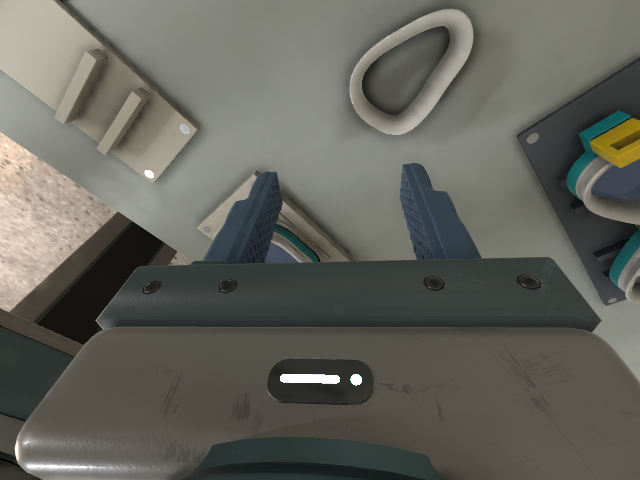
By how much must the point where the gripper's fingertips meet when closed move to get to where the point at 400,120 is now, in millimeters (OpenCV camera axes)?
(36, -39, 12)

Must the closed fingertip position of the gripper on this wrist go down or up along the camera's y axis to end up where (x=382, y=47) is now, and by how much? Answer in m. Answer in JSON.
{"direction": "up", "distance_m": 0.065}

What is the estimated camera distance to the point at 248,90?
0.582 feet

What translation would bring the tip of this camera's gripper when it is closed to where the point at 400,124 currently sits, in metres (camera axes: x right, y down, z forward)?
(0.036, -0.037, 0.011)

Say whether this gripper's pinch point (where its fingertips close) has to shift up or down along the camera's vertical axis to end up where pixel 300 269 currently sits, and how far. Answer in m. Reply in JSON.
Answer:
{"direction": "down", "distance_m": 0.038}

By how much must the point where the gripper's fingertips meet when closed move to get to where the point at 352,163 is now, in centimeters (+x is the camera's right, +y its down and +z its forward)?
(1.2, -2.2, 4.1)

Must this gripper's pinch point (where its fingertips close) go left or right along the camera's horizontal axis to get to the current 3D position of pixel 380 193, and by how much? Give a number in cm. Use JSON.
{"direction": "right", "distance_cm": 3.3}

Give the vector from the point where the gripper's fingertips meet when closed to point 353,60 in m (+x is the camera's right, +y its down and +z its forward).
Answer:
(0.008, -0.069, 0.003)

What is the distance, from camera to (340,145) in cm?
19.5

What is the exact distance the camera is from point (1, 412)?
9.40 inches

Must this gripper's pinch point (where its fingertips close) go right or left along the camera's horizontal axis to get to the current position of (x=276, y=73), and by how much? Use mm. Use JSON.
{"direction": "left", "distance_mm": 35}

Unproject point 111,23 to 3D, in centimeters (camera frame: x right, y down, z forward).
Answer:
(-11.3, -11.7, 16.1)

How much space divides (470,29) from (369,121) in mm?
60

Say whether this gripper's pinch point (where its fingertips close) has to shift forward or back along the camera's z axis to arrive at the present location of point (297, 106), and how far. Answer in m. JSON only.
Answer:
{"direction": "forward", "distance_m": 0.020}

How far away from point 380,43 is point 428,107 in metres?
0.041

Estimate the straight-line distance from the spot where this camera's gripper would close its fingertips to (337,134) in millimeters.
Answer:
48

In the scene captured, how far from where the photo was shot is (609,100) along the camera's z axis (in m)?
0.164

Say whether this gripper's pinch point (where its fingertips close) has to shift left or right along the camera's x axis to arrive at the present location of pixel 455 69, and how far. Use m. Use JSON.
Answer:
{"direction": "right", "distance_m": 0.058}

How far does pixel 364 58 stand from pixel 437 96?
0.143ft

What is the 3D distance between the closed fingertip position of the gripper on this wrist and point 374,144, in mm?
51
